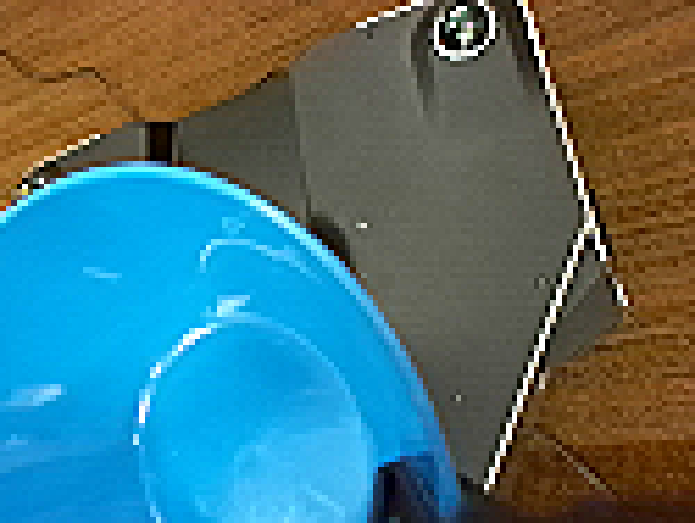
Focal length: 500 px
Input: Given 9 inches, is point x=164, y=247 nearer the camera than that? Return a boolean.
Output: True
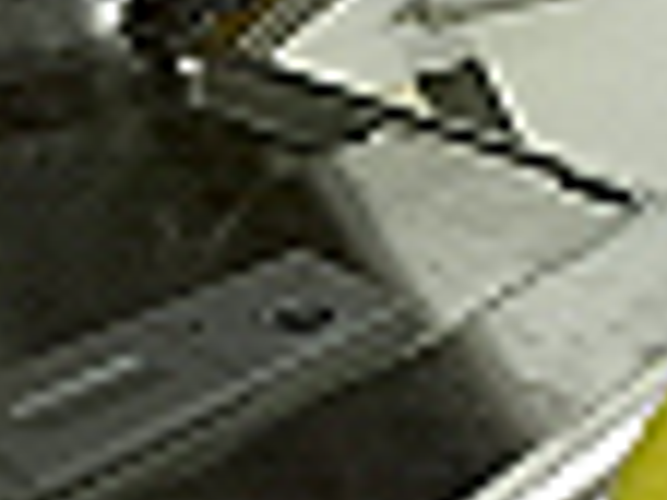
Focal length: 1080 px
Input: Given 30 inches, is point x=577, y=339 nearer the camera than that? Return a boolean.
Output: True
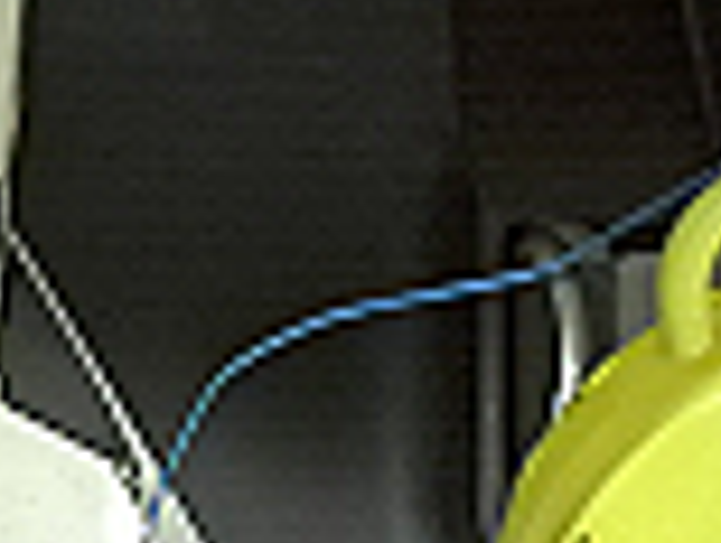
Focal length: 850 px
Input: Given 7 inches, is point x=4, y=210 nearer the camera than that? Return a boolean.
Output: False
